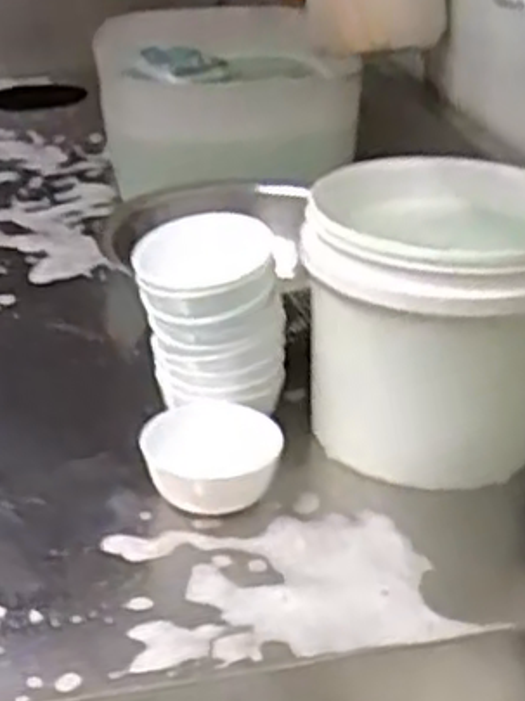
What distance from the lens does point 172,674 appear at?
69.0cm

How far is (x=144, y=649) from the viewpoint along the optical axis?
2.324 feet

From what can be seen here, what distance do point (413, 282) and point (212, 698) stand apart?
1.078 feet

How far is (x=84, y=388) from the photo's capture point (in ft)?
3.617

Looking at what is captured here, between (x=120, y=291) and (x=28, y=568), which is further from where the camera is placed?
(x=120, y=291)

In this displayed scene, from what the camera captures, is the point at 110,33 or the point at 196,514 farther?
the point at 110,33

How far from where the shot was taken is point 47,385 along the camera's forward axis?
1.107 m

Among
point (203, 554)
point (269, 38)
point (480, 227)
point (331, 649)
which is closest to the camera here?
point (331, 649)

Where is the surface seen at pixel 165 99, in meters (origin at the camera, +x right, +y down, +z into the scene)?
(-0.108, -0.275, 1.238)

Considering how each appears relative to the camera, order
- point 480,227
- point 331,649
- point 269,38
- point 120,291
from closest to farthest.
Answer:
point 331,649 < point 480,227 < point 120,291 < point 269,38

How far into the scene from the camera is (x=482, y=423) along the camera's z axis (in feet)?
2.855

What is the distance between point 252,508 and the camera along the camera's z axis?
833mm

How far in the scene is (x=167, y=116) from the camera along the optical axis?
1.247 m

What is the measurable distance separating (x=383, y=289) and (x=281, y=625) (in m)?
0.255

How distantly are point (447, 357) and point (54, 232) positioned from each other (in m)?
0.661

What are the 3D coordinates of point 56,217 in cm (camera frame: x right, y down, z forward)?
(-25.6, -16.4, 137.3)

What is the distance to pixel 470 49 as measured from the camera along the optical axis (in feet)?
3.812

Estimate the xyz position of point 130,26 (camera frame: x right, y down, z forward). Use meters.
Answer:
(-0.168, -0.409, 1.432)

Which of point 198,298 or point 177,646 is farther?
point 198,298

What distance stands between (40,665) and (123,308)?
53.6 cm

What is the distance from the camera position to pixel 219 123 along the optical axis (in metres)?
1.250

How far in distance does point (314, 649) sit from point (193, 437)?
20.9 cm

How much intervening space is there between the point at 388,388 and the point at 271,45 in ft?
2.220
